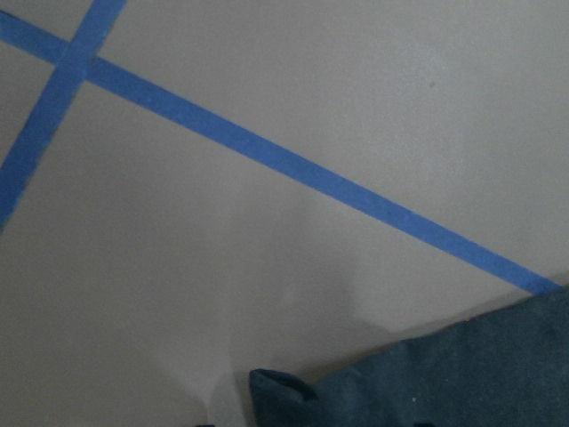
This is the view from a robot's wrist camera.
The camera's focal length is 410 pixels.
dist point (x=465, y=341) to point (x=155, y=382) in centimeters? A rough figure will do. Answer in a sentence. -> Between point (x=465, y=341) and point (x=155, y=382), the distance is 13 centimetres.
What's the 3D distance point (x=154, y=235) to point (x=277, y=382) in centimeters? A rough figure will do. Answer in a sentence. -> The distance of point (x=154, y=235) from point (x=277, y=382) is about 7 centimetres.
what depth is point (x=465, y=341) at
(in centimeters) A rough figure will do. Answer in a sentence. -> The camera sees point (x=465, y=341) at a depth of 18 centimetres.
Guess how far point (x=155, y=382) is from the lens. (in centimeters) A rough figure will do. Answer in a sentence. -> Seen from the camera, point (x=155, y=382) lies at a depth of 15 centimetres.
Point (x=154, y=235) — depth in centimeters? A rough figure will do. Answer in a sentence. -> In this image, the depth of point (x=154, y=235) is roughly 15 centimetres.
the depth at point (x=299, y=403) in centimeters? A rough figure will do. Answer in a sentence. -> The distance between the lens and point (x=299, y=403) is 15 centimetres.
which is deeper point (x=523, y=357) or point (x=241, y=396)
Answer in a sentence. -> Of the pair point (x=523, y=357) and point (x=241, y=396), the one farther out is point (x=523, y=357).
what depth is point (x=277, y=382) at
(in centimeters) A rough figure will do. Answer in a sentence. -> Measured from the camera, point (x=277, y=382) is 16 centimetres away.
